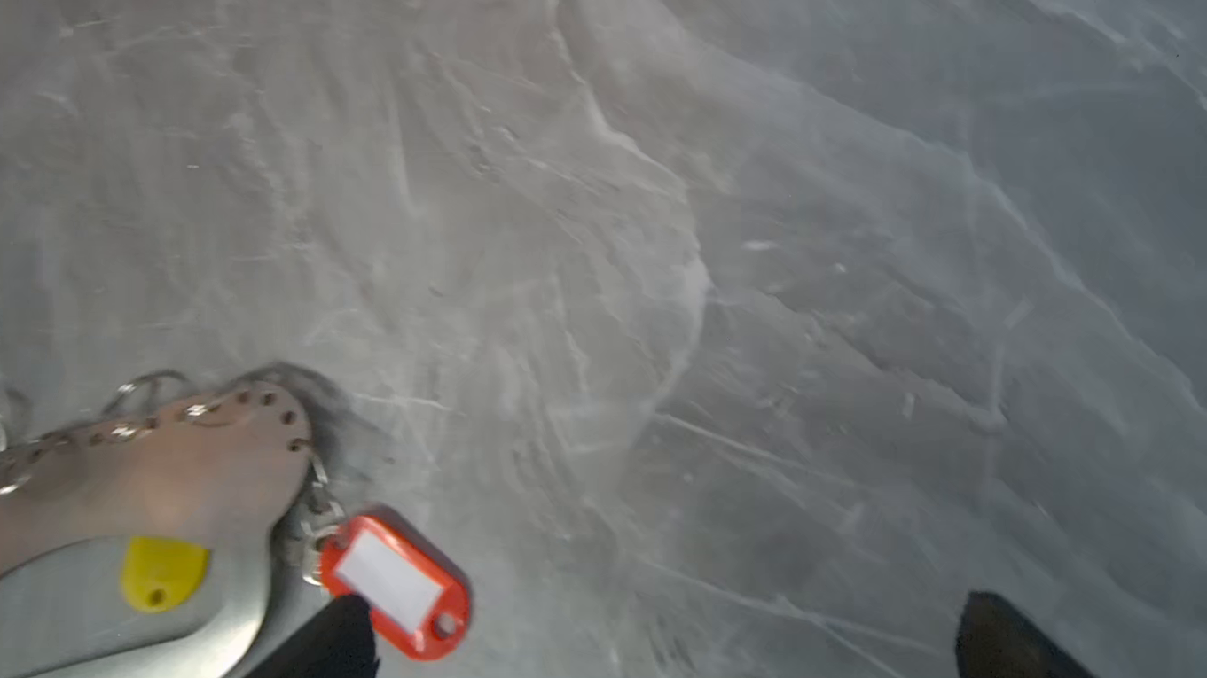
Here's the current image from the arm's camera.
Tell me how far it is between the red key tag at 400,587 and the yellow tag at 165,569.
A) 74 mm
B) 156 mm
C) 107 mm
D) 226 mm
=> A) 74 mm
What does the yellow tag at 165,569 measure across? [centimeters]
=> 2.5 cm
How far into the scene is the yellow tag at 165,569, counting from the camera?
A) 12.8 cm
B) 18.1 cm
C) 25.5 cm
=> B) 18.1 cm
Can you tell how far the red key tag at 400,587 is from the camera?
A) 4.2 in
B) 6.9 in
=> B) 6.9 in
